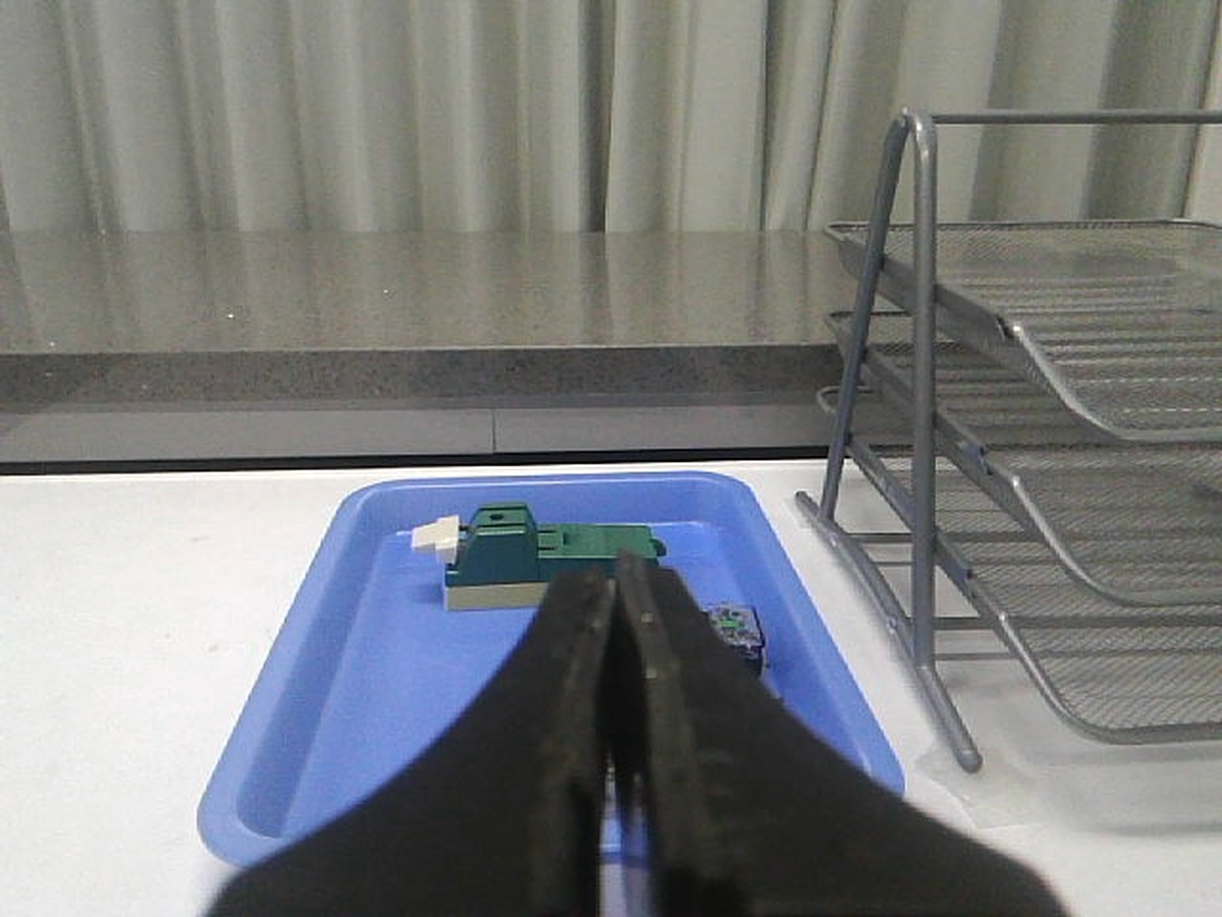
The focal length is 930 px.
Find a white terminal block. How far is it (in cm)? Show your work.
Location: (440, 535)
Opposite edges: (411, 539), (459, 539)
Apparent size = 459 - 411 = 48 px
True size: about 2.7 cm
Depth = focal length * true size / apparent size = 930 * 2.7 / 48 = 52.3 cm
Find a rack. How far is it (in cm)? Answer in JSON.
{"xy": [1045, 354], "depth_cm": 36.2}
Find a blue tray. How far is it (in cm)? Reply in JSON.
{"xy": [371, 669], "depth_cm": 47.1}
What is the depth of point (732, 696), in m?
0.084
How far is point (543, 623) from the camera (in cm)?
10.2
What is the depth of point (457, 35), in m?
1.220
